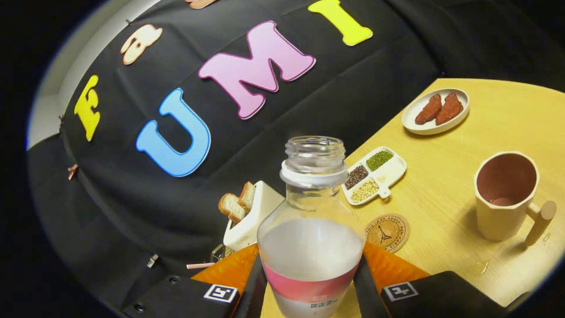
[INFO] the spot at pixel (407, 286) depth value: 56 mm
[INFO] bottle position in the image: (310, 238)
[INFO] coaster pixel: (386, 232)
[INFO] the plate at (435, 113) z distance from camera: 389 mm
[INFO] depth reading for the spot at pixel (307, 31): 591 mm
